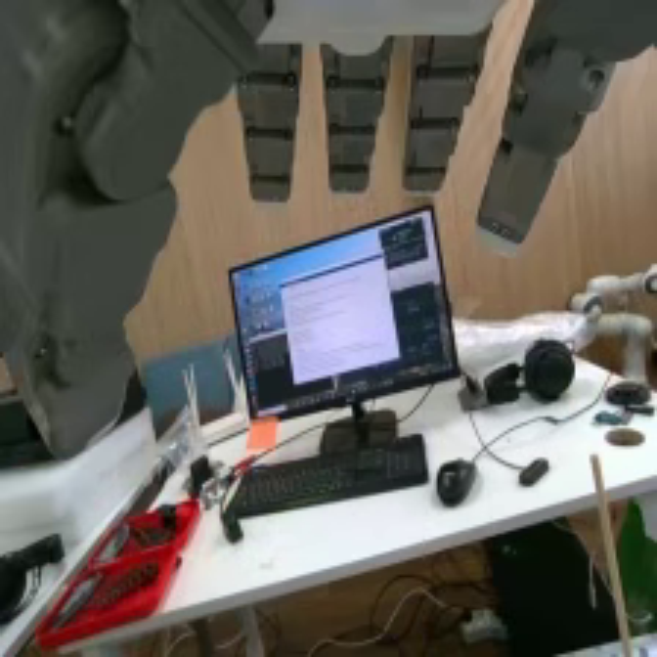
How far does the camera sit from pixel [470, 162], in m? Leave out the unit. 2.391
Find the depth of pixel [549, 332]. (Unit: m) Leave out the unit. 1.047
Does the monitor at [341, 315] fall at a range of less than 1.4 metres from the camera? yes
